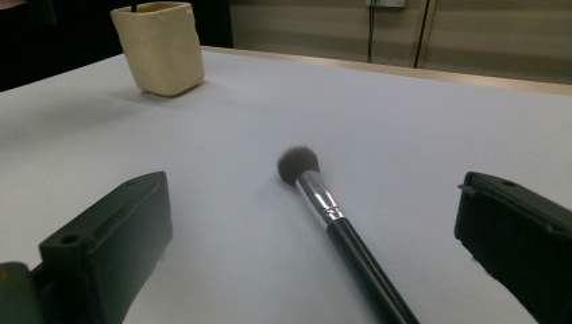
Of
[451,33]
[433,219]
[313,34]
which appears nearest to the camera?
[433,219]

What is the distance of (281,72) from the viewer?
0.46 metres

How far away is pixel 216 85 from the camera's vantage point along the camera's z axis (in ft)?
1.42

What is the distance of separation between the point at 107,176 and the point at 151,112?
5.07 inches

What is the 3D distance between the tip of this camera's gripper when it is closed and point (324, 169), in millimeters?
147

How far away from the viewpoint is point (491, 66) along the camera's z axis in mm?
1289

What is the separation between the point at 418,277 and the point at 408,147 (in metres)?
0.14

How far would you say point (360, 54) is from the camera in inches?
58.52

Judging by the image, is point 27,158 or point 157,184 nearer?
point 157,184

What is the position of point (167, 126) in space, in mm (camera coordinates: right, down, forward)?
(-136, -41, 340)

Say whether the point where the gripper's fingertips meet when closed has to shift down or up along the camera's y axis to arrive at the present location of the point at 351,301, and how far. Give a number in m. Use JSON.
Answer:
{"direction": "down", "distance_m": 0.070}

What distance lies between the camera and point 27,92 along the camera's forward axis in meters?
0.46

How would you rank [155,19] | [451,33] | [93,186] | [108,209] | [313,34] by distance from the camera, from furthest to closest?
1. [313,34]
2. [451,33]
3. [155,19]
4. [93,186]
5. [108,209]

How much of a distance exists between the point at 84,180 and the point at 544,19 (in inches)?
61.92

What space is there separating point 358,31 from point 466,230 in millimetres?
1525

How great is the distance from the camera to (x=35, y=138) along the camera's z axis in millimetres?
335

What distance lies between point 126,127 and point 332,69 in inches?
11.99

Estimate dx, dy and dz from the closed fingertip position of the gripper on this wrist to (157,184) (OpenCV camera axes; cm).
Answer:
(-4.3, 0.0, -3.3)

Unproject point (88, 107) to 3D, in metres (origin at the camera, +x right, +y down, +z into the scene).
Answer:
(-0.270, -0.074, 0.399)

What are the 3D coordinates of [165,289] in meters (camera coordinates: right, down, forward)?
(-0.071, 0.076, 0.173)

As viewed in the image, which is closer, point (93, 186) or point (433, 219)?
point (433, 219)

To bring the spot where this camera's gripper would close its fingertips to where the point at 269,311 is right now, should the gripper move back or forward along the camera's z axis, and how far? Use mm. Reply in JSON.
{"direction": "forward", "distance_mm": 46}

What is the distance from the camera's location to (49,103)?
421 millimetres

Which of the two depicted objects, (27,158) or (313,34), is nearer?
(27,158)

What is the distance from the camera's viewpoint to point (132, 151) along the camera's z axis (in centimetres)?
29.9

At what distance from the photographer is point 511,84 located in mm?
415

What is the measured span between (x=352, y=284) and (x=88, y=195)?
0.23 m
